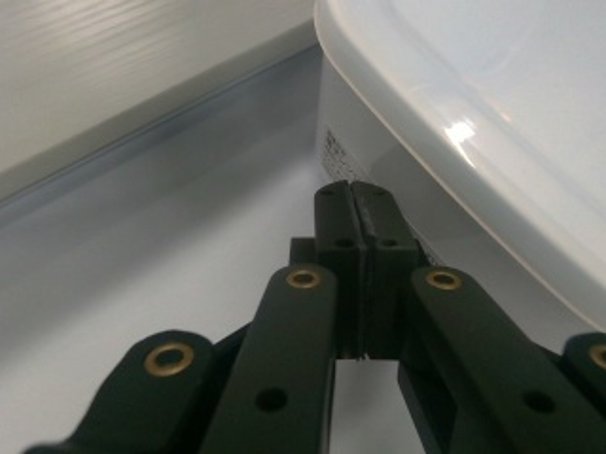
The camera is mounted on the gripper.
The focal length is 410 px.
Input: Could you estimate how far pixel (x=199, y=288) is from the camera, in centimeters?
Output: It's 12.2 cm away.
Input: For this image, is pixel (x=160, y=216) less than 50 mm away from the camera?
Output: no
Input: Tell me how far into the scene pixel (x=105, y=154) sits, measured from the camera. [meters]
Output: It's 0.138 m away.
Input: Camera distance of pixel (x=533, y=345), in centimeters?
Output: Around 5.9 cm.
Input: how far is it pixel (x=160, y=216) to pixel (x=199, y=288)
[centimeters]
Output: 2.8 cm or so.
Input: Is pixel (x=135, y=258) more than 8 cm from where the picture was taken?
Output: yes
